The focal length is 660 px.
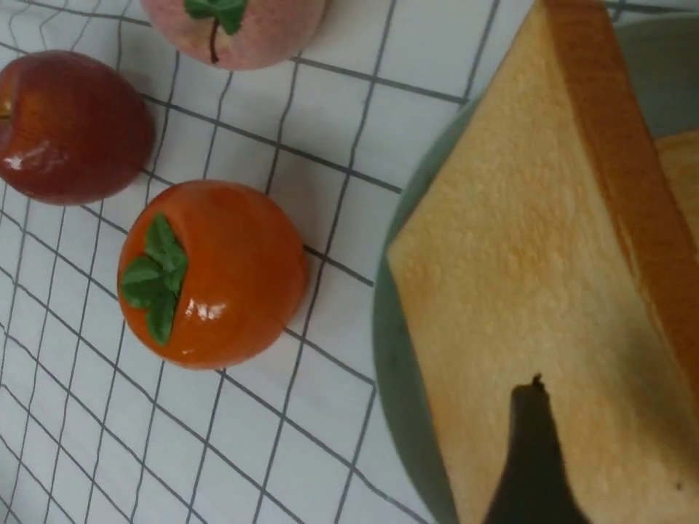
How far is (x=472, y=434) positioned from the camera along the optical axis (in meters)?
0.183

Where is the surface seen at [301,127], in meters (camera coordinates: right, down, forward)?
(-0.022, -0.064, 0.319)

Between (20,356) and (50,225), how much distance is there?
10.7cm

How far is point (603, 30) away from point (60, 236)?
44.0cm

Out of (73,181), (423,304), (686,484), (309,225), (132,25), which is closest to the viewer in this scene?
(686,484)

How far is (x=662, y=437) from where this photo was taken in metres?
0.101

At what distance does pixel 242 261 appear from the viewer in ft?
0.883

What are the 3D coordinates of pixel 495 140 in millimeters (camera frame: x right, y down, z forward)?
(32, -27, 144)

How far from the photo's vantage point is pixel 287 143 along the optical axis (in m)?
0.325

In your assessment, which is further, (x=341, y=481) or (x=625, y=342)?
(x=341, y=481)

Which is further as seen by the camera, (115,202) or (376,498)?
(115,202)

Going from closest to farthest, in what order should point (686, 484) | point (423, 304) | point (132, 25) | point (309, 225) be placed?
point (686, 484) < point (423, 304) < point (309, 225) < point (132, 25)

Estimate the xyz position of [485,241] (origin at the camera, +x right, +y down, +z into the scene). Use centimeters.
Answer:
(3.3, -0.5, 15.8)

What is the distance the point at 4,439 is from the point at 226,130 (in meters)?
0.346

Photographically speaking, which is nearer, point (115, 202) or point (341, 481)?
point (341, 481)

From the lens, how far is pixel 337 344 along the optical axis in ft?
0.983

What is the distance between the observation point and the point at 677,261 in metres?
0.101

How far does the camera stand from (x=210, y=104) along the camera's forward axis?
368 millimetres

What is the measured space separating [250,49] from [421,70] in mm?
69

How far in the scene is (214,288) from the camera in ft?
0.878

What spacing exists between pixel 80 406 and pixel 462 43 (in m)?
0.351

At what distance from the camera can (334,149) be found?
0.996 feet

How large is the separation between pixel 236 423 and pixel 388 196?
15.0 centimetres
